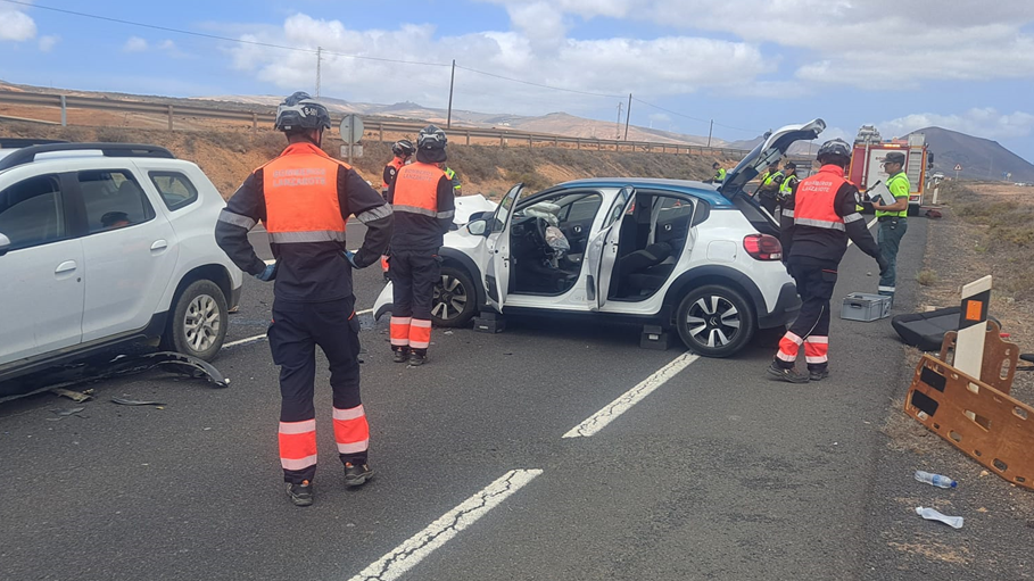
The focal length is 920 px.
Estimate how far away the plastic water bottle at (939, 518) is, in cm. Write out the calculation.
Opposite edges: (915, 509), (963, 524)
Actual span ≈ 25.8 cm
Span in pixels = √((963 − 915)² + (524 − 509)²) = 50 px
Depth = focal length × actual span / span in pixels = 920 × 25.8 / 50 = 474.7 cm
